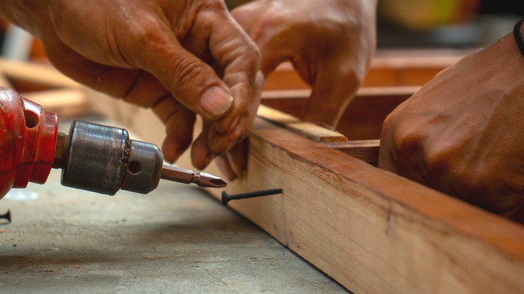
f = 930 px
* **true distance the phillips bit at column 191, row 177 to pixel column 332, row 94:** 19.7 cm.
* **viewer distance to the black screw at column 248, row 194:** 60.9 cm.
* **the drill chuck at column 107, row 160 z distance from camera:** 54.8 cm.
